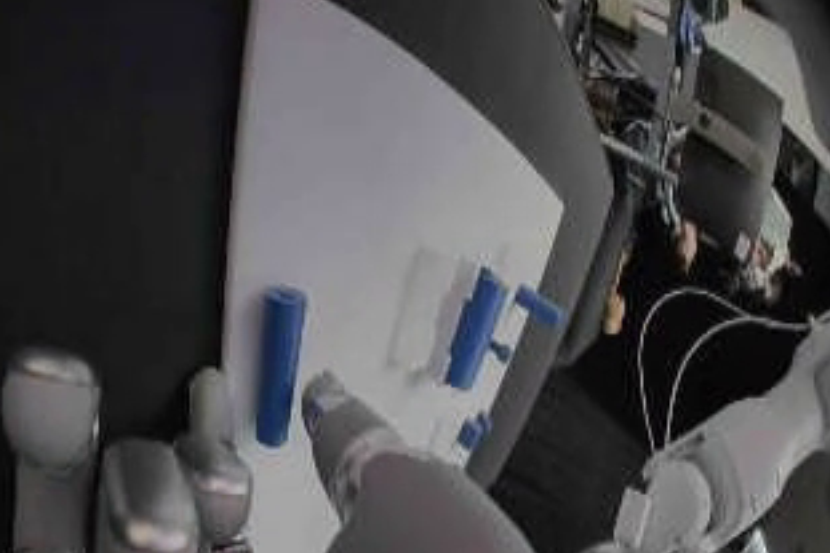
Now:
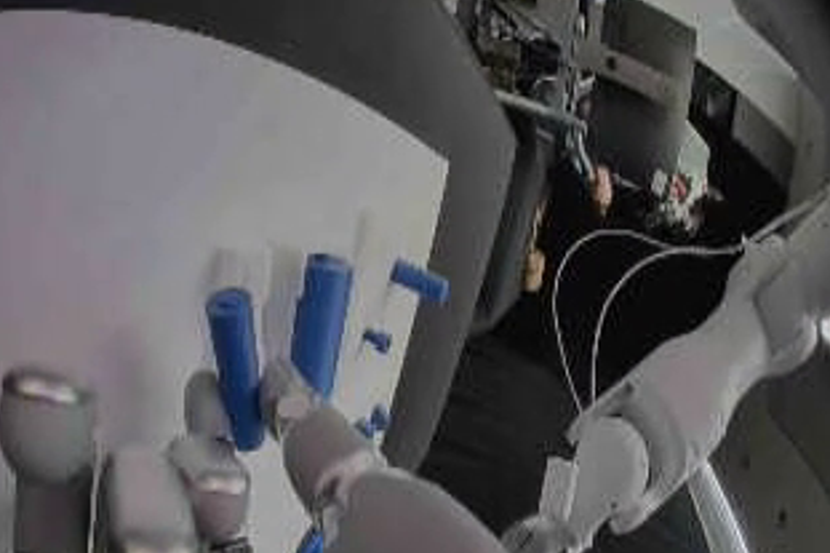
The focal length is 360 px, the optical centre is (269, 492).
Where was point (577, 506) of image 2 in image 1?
[647, 537]
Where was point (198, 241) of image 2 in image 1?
[415, 225]
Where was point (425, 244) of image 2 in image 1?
[536, 269]
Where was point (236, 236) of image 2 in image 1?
[435, 229]
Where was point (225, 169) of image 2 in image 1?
[439, 175]
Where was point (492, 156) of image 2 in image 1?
[594, 193]
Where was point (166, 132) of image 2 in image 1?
[414, 135]
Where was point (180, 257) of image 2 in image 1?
[403, 233]
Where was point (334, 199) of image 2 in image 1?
[492, 217]
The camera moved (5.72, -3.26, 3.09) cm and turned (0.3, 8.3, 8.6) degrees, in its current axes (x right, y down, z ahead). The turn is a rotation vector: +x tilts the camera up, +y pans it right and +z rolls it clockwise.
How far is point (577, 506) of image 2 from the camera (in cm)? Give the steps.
Same point in image 1: (647, 537)
Lens distortion: too large to triangulate
Depth ≈ 27.4 cm
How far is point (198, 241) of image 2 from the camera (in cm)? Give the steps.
Same point in image 1: (415, 225)
Lens distortion: too large to triangulate
Depth ≈ 12.0 cm
